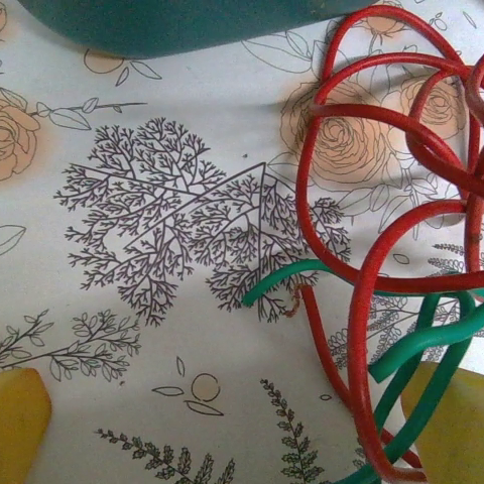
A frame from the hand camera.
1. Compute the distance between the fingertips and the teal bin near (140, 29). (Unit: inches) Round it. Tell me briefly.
Looks like 4 inches.
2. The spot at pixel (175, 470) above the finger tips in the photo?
No.
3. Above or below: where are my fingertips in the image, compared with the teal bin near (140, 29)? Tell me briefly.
The fingertips appear below the teal bin near (140, 29) in the image.
